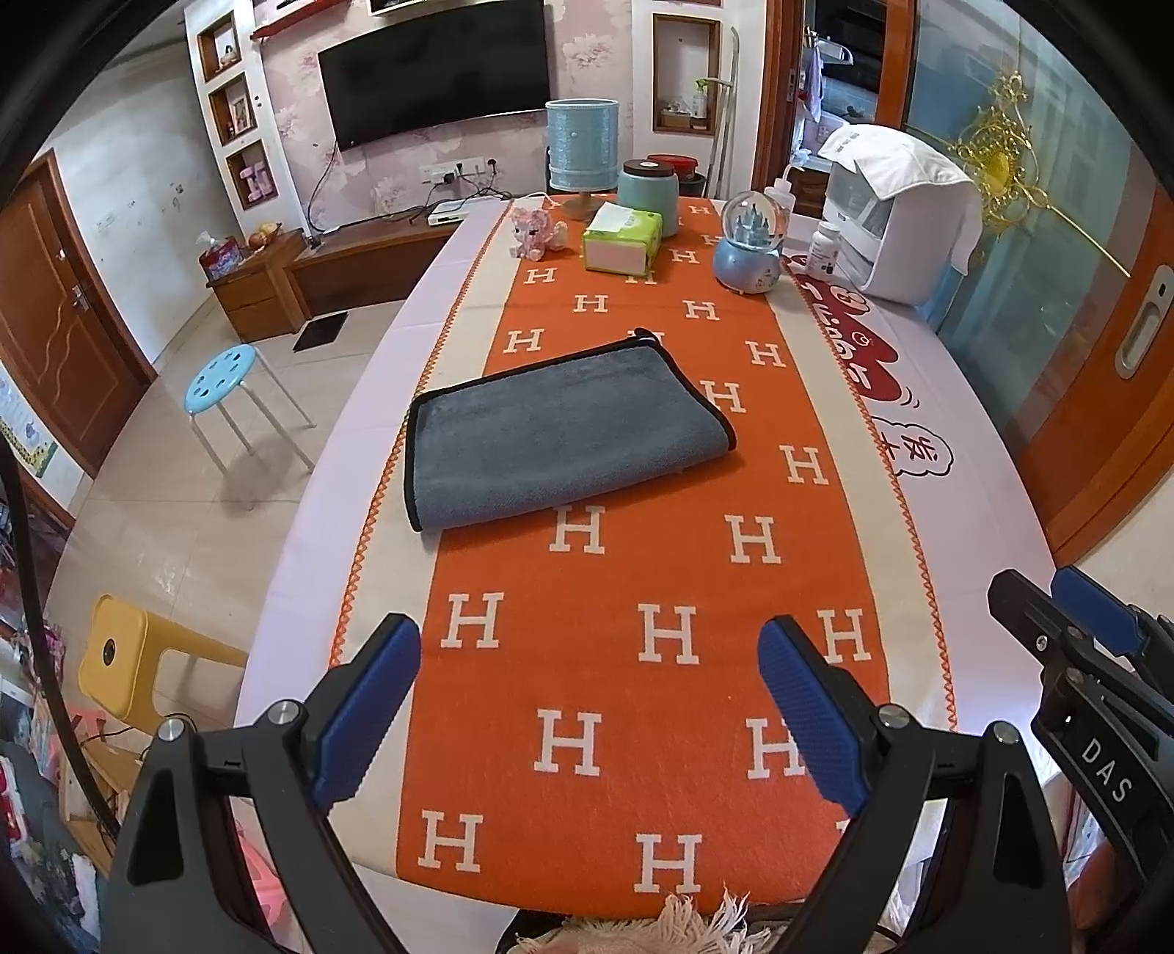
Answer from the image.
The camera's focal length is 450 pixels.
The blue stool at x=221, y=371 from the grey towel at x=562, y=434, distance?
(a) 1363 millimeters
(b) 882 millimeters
a
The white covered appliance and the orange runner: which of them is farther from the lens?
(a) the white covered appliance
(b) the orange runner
a
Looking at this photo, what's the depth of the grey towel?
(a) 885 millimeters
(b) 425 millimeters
b
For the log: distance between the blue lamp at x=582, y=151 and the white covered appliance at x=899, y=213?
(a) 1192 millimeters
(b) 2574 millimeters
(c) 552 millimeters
c
